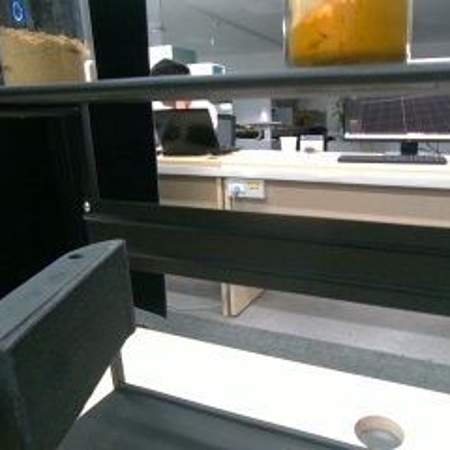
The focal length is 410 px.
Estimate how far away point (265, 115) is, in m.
4.459
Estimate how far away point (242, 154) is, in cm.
200.8
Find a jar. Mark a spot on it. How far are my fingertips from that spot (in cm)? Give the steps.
Where the fingertips would meet: pixel (320, 258), depth ≈ 11.2 cm
Jar: pixel (340, 32), depth ≈ 16.8 cm
Ahead = object depth - fingertip depth = 16.8 - 11.2 = 5.6 cm
Right of the fingertips ≈ 1.3 cm
Down from the fingertips ≈ -8.9 cm
Distance = √(ahead² + right² + down²) = √(5.6² + 1.3² + (-8.9)²) = 10.6 cm
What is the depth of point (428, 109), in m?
1.772
